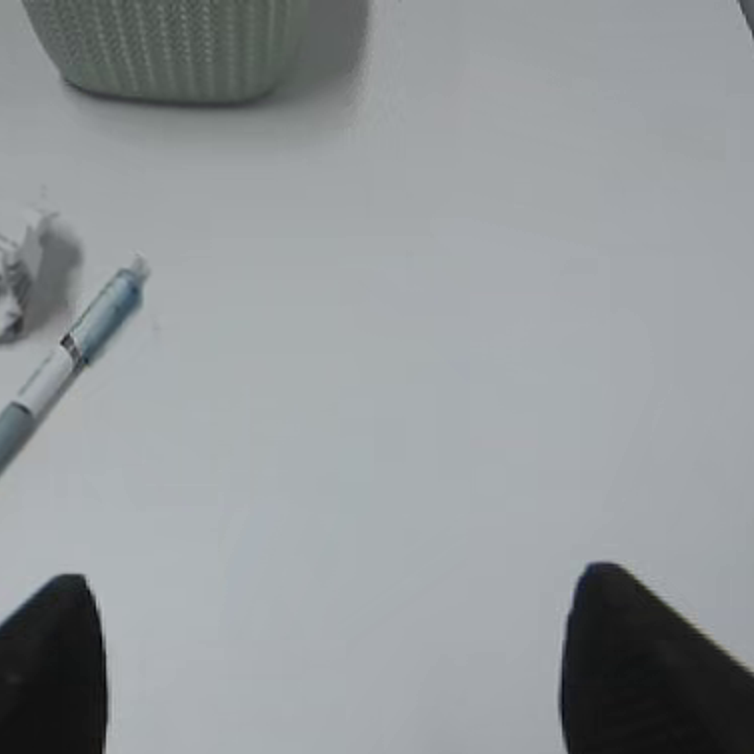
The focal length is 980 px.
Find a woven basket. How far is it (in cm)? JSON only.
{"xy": [179, 51], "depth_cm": 47.2}
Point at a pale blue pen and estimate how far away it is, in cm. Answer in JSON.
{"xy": [117, 301], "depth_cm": 43.0}
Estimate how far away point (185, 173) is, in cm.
48.1
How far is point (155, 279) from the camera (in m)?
0.445
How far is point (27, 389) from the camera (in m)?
0.400
